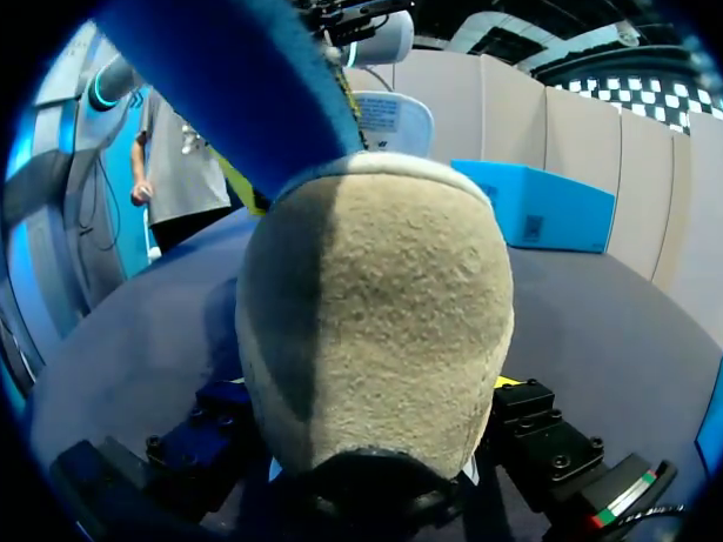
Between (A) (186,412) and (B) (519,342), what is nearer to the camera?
(A) (186,412)

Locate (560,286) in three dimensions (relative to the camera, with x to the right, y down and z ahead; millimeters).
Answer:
(252, 17, 241)

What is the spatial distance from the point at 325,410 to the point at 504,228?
44.2 cm

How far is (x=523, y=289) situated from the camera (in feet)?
0.78

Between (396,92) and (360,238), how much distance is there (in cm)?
203.8

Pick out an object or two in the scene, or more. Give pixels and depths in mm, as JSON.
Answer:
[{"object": "pale suede shoe", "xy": [377, 330], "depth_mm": 52}]

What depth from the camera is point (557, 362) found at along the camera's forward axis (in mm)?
135

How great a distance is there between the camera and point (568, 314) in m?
0.19

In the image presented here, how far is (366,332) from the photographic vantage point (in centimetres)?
5.2

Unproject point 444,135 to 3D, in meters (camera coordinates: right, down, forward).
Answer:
(0.608, -1.021, 1.584)

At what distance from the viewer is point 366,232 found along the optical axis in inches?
2.07

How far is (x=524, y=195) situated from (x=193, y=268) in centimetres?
52.2

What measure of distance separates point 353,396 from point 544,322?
217mm

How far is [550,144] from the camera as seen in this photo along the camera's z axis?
1545 mm

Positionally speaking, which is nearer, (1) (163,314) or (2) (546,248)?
(1) (163,314)

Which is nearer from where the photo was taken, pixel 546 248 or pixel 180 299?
pixel 180 299

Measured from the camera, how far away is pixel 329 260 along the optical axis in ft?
0.17

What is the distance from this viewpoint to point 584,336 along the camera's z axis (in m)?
0.15
